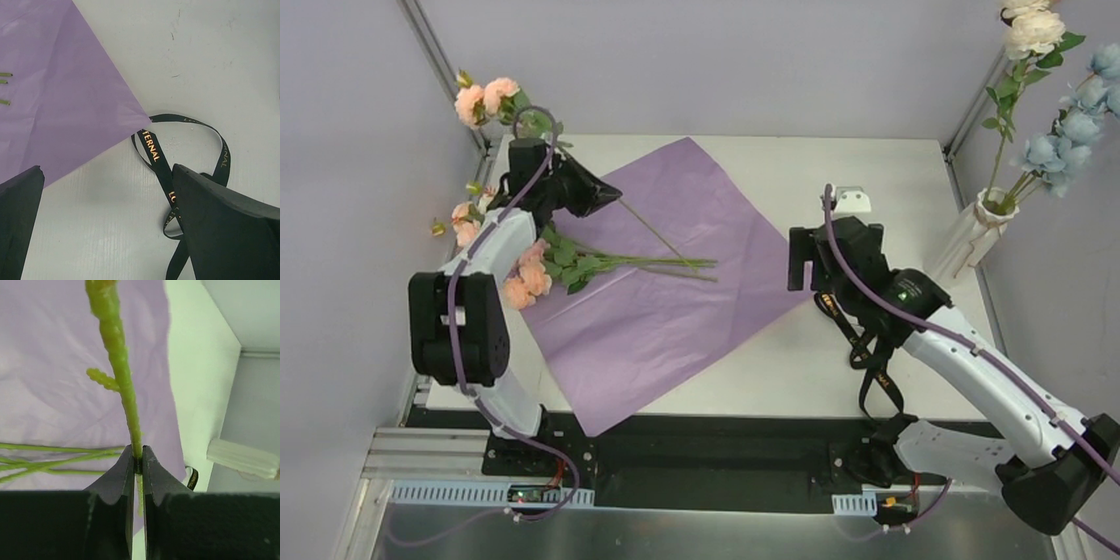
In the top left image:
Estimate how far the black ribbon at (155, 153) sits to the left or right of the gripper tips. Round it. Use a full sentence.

The lateral offset of the black ribbon at (155, 153) from the gripper fingertips is 3 inches right.

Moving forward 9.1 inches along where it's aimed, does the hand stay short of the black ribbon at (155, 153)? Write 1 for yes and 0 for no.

0

